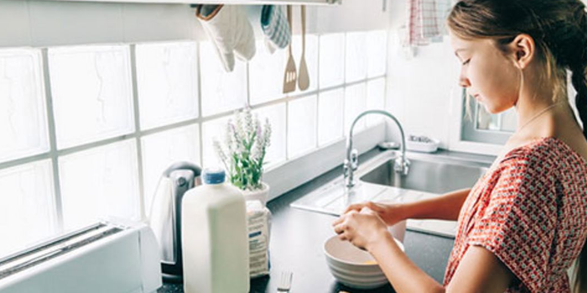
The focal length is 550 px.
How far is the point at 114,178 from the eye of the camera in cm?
134

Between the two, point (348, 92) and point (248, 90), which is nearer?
point (248, 90)

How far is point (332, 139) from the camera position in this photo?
2.35 m

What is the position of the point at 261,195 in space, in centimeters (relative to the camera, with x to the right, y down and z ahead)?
(-9, 14, 155)

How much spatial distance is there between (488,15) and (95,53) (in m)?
0.87

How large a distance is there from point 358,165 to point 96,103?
1.31 m

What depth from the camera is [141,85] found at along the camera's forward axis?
1.36 metres

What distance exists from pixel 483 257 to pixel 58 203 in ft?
2.93

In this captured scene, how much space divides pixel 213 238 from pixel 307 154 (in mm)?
1055

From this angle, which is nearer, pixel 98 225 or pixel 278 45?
pixel 98 225

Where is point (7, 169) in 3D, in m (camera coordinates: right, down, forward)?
(-0.57, 0.05, 1.11)

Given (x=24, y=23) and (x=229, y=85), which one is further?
(x=229, y=85)

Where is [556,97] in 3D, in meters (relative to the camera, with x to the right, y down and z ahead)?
(0.41, -0.08, 0.85)

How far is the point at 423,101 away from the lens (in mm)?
2653

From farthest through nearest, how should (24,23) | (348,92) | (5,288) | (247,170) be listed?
(348,92) → (247,170) → (24,23) → (5,288)

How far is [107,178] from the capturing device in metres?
1.33

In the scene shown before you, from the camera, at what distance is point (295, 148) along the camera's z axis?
2.10 metres

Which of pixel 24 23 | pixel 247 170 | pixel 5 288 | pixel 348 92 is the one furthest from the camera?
pixel 348 92

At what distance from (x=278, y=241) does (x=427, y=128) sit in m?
1.38

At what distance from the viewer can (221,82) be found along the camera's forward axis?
5.46 feet

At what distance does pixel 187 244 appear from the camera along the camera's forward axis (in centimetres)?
112

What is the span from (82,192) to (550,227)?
38.8 inches

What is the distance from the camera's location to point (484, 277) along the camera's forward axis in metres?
0.75
